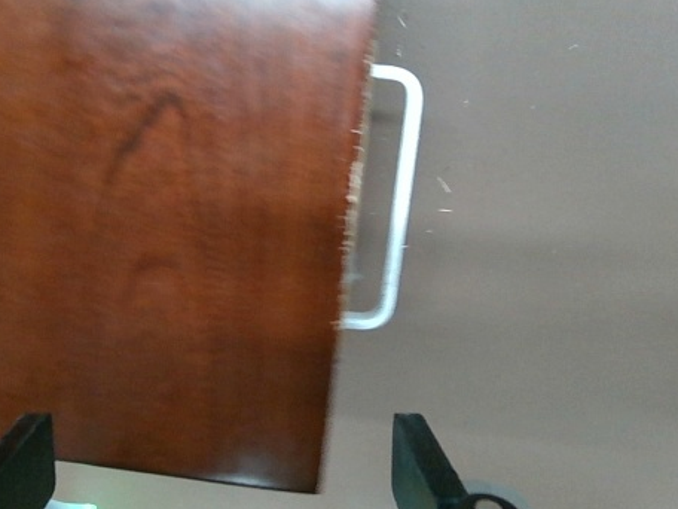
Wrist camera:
Operator: With the handle at <400, 200> as the goal, is the required motion of the box at <130, 161> to the left or to the right in the image?
Robot: right
Operator: Picture the gripper moving 20 cm forward the way it points: would its fingertips end up short of the box at <130, 161>?
Robot: no
